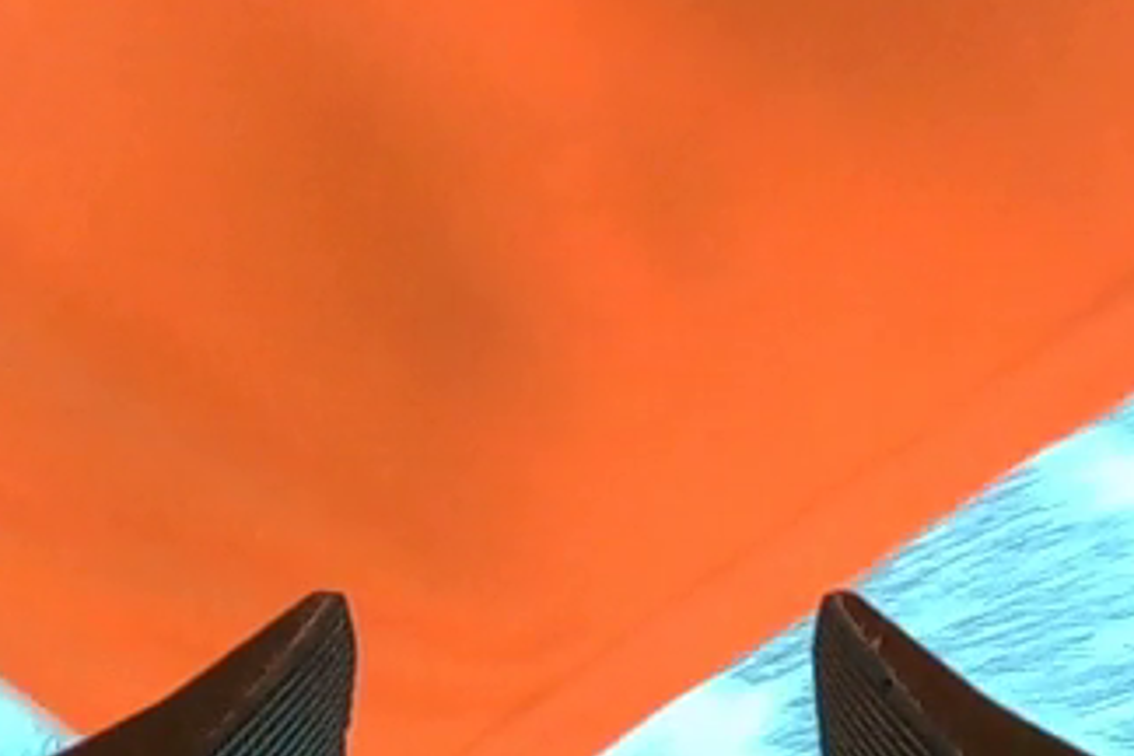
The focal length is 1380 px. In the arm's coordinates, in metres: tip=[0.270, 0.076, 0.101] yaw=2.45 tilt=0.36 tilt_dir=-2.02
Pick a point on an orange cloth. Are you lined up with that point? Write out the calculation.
Orange cloth: at (502, 113)
Spot straight below the gripper: (635, 288)
Error right in the image ~ -0.021 m
Error up in the image ~ 0.028 m
Image right, in the arm's axes = (cos(yaw), sin(yaw)) = (cos(2.45), sin(2.45)) = (-0.770, 0.638)
Image up, in the arm's axes = (-sin(yaw), cos(yaw)) = (-0.638, -0.770)
Move = error right * image right + error up * image up = -0.021 * (-0.770, 0.638) + 0.028 * (-0.638, -0.770) = (-0.002, -0.035) m
Goal = tip + move = (0.270, 0.076) + (-0.002, -0.035) = (0.268, 0.041) m
Length of the move = sqrt((-0.002)**2 + (-0.035)**2) = 0.035 m
Lined up (within 0.02 m)? 0.035 >= 0.02, so no
